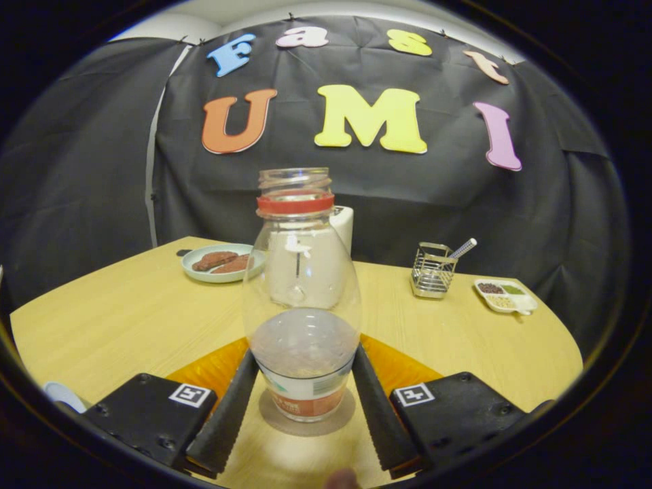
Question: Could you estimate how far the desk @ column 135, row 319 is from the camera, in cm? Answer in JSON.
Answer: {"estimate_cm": 24.3}

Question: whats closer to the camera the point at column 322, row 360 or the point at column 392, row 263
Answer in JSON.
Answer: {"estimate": "point at column 322, row 360"}

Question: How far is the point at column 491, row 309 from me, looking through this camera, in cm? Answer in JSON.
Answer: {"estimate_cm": 32.2}

